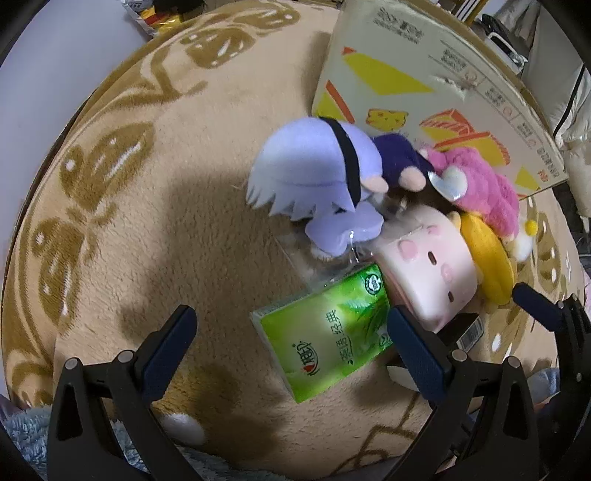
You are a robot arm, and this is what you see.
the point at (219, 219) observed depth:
5.4 in.
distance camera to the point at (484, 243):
4.5 in.
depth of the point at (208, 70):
6.7 in.
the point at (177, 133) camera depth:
5.7 in.
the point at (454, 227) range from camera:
4.4 in.
